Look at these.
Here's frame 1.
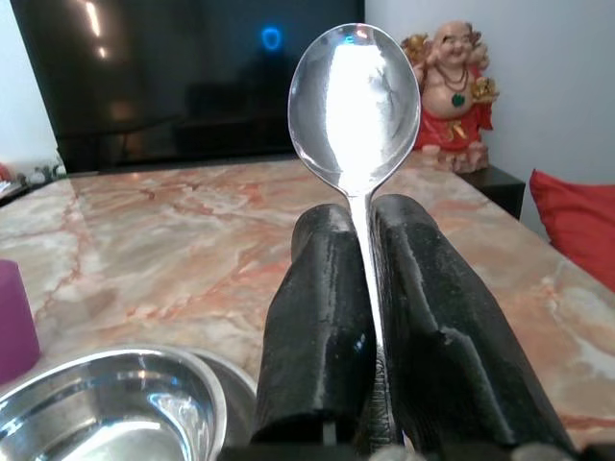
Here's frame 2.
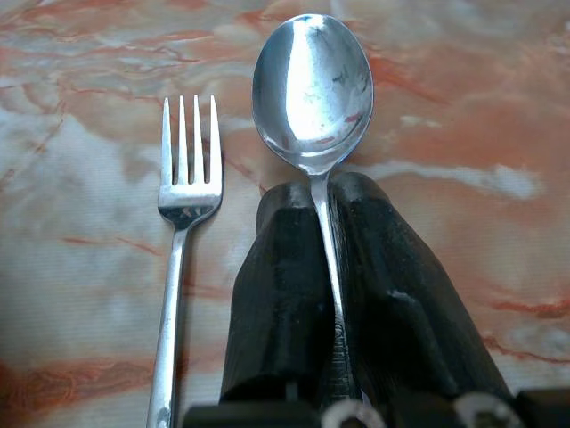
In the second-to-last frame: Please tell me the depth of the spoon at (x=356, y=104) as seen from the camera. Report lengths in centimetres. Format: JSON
{"estimate_cm": 11.8}
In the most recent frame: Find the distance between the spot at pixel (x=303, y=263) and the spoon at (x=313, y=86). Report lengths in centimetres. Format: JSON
{"estimate_cm": 6.9}
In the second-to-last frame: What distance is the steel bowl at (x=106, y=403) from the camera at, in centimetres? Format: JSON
{"estimate_cm": 24.3}
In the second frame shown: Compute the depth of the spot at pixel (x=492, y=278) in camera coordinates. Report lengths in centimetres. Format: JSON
{"estimate_cm": 10.9}
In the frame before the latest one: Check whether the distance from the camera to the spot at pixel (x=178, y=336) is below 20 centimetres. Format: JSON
{"estimate": false}
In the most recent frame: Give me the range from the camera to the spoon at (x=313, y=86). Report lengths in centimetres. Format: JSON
{"estimate_cm": 11.4}
